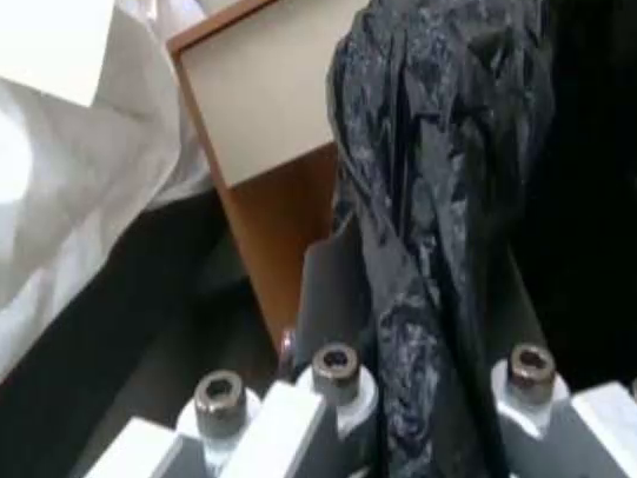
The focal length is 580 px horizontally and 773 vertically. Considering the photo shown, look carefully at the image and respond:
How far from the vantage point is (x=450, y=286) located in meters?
0.105

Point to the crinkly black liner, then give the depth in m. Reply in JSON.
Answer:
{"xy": [446, 193], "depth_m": 0.107}

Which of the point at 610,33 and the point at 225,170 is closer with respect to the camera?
the point at 610,33

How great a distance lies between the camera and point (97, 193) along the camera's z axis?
587 millimetres

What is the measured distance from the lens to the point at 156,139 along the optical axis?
2.168 ft

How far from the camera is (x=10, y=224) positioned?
1.602ft

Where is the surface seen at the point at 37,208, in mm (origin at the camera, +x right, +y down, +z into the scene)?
(-244, -20, 515)

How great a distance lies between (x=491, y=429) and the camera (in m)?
0.097

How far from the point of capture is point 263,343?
0.994 metres

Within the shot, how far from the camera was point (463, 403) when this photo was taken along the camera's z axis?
0.324 ft

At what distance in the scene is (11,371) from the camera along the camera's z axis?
53.0 cm

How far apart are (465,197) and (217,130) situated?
67.5cm

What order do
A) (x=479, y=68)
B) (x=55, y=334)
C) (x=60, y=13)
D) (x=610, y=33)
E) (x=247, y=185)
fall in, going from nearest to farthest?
1. (x=479, y=68)
2. (x=610, y=33)
3. (x=60, y=13)
4. (x=55, y=334)
5. (x=247, y=185)

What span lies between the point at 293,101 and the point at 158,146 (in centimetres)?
16.8

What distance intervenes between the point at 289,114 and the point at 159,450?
2.143 feet

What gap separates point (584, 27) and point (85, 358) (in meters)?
0.585

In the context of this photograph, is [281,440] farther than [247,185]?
No

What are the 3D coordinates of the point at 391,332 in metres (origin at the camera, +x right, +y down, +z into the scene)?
(0.014, 0.013, 0.105)
